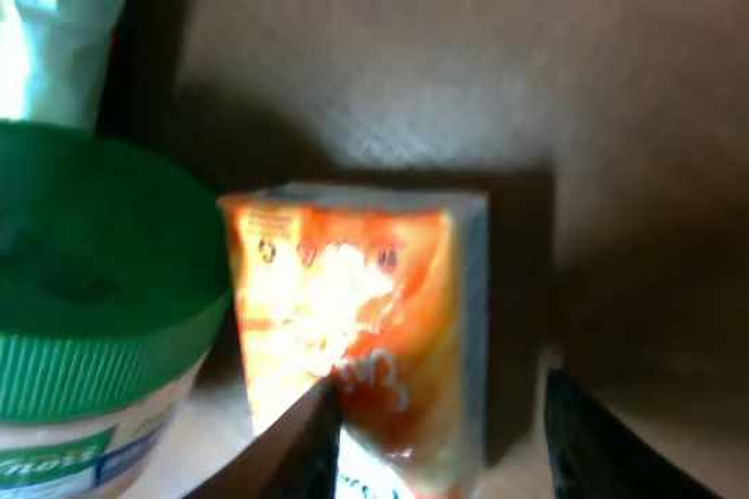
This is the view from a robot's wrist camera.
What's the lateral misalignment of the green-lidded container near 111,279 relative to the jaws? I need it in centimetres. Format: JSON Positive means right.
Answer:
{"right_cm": -6.0}
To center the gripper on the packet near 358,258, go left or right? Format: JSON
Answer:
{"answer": "left"}
